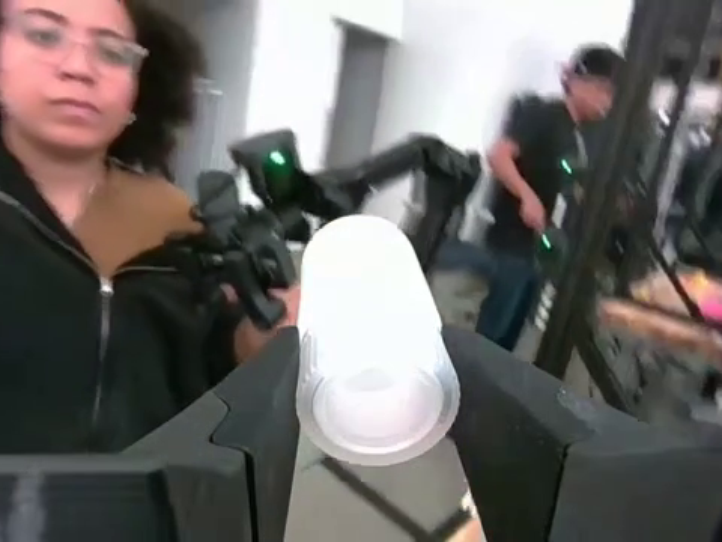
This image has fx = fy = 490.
### Is the white medicine bottle @ 370,342 or point 366,94 the nearer one? Answer in a sentence.
The white medicine bottle @ 370,342 sits closer.

### distance from camera to point 212,137? Tell me briefly.
Looks like 3.663 m.

### Which sits closer to the camera, point 692,316 or point 39,127, in this frame? Answer in a sentence.
Point 39,127 is closer to the camera.

### Which one is more in the foreground, the dark jacket @ 21,271 or point 163,216? Tell me briefly.
Closer: the dark jacket @ 21,271

### Camera distance of point 263,405? Tell me briefly.
Estimated at 0.069 m.

